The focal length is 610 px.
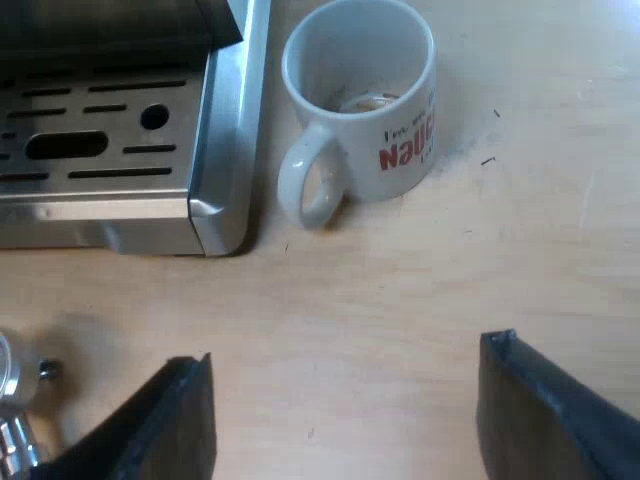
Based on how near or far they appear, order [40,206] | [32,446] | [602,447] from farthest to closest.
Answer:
1. [40,206]
2. [32,446]
3. [602,447]

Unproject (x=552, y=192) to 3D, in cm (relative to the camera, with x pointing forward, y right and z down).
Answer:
(38.4, 14.0, -3.7)

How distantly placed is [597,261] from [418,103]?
0.144m

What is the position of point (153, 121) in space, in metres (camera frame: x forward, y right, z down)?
(0.392, -0.112, -0.083)

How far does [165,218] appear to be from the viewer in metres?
0.362

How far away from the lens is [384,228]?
1.290 ft

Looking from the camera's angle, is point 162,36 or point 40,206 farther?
point 162,36

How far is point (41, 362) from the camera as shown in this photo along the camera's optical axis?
0.381 metres

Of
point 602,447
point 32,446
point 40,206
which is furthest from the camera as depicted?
point 40,206

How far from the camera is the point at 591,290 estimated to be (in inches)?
14.04

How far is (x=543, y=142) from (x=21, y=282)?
36.2cm

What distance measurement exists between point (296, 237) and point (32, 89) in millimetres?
202

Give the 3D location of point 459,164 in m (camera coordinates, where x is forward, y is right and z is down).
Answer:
(0.403, 0.086, -0.057)

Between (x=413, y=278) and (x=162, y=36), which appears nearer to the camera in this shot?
(x=413, y=278)

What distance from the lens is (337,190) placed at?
1.241ft

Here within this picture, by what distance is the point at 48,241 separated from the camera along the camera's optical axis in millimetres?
392

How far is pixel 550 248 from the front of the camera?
370 mm

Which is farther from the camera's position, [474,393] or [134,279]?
[134,279]

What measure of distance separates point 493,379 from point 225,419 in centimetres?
27.7

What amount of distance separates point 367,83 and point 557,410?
0.343 metres

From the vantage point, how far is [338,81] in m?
0.394

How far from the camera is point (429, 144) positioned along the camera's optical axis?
380 millimetres
